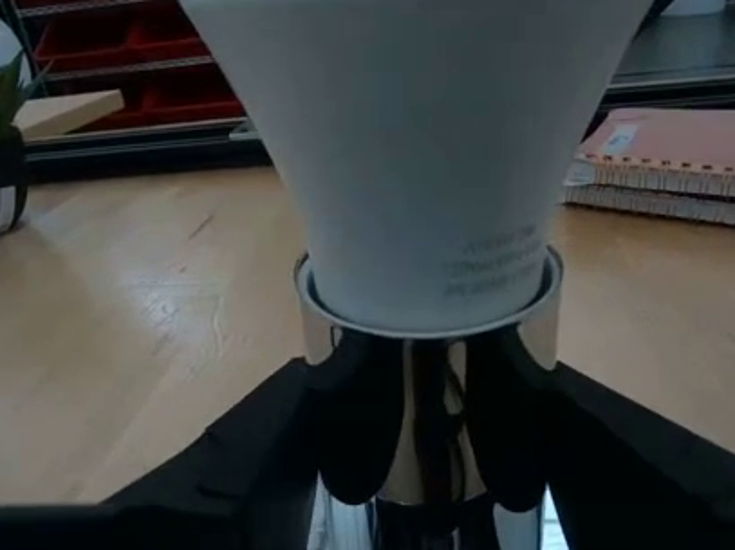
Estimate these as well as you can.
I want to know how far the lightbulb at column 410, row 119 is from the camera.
about 2.3 in
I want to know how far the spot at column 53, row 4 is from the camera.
about 116.1 in
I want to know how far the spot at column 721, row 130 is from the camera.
about 11.5 in
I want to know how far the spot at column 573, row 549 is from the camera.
about 3.4 in
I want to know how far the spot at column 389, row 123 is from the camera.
about 2.3 in
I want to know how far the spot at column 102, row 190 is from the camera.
about 16.6 in
